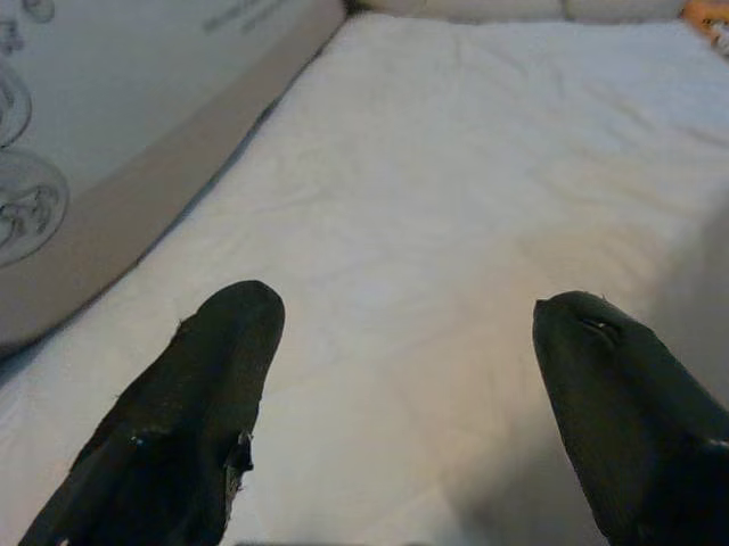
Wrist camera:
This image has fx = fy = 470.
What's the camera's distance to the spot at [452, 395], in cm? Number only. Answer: 32.1
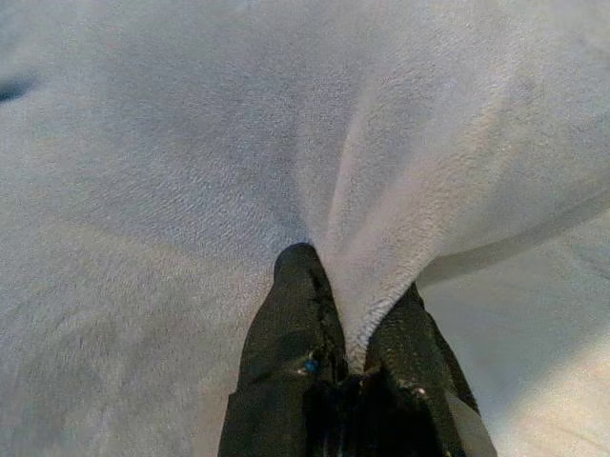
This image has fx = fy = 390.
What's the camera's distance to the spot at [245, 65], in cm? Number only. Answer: 10.2
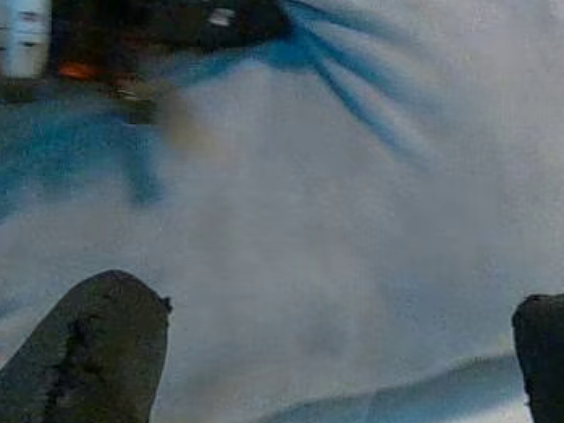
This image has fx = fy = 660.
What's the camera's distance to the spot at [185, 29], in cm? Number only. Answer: 26.3
